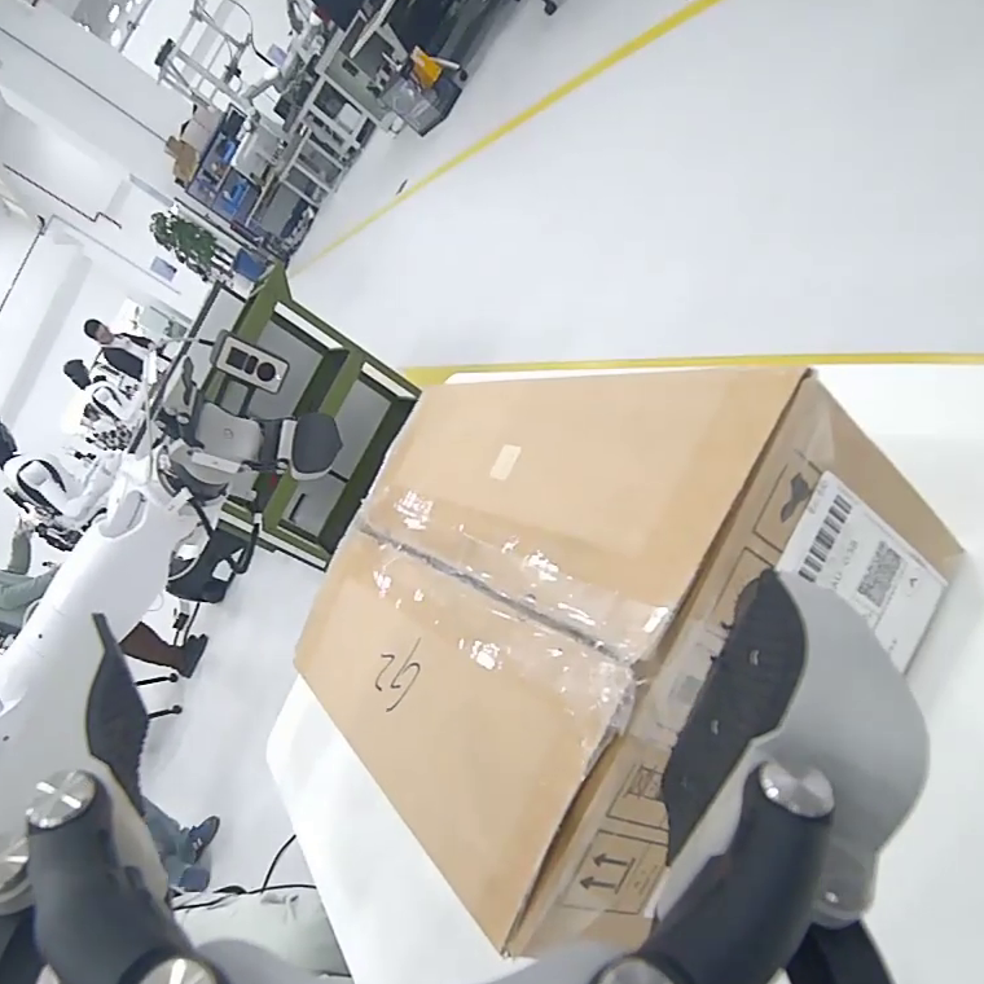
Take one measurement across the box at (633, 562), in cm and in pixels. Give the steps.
True size ≈ 26.3 cm
Edges: (396, 809), (813, 376)
Size in the image = sqrt((813 - 396)^2 + (809 - 376)^2) = 601 px
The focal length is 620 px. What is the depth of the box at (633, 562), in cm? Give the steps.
Distance from the camera = focal length * true size / size in the image = 620 * 26.3 / 601 = 27.1 cm
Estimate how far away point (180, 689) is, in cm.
350.2
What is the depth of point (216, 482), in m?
0.54
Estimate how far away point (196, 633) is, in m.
3.83
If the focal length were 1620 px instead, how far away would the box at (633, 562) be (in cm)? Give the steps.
Distance from the camera = focal length * true size / size in the image = 1620 * 26.3 / 601 = 70.9 cm
